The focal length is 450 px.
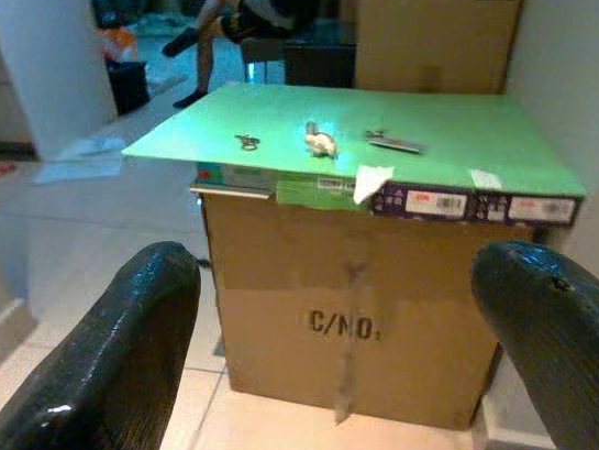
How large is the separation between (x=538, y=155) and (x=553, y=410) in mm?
640

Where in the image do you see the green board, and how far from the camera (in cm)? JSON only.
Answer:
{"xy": [423, 138], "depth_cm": 69.2}

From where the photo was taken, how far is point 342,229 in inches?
26.26

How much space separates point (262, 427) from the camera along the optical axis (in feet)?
2.91

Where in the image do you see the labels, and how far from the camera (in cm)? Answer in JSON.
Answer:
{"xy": [436, 204], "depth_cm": 55.5}

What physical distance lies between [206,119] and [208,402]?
1.898 ft

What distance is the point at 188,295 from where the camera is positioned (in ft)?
0.30

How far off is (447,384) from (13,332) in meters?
1.01

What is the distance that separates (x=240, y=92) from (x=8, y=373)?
2.719 feet

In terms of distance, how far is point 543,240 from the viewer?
596mm

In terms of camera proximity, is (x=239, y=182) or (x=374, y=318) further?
(x=374, y=318)

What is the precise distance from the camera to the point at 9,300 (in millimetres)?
1095

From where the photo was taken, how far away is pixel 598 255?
538mm

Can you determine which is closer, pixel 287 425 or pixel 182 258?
pixel 182 258

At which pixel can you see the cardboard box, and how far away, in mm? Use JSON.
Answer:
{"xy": [346, 315], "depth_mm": 757}

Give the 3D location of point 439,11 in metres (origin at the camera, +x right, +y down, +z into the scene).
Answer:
(0.278, -0.425, 0.881)

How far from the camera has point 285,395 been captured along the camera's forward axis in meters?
0.92

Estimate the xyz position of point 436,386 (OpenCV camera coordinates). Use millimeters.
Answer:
(255, 299, 811)

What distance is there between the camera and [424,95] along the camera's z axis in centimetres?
91.5

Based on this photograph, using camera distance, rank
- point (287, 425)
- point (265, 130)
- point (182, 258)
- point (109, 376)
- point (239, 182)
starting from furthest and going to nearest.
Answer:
point (287, 425)
point (265, 130)
point (239, 182)
point (182, 258)
point (109, 376)
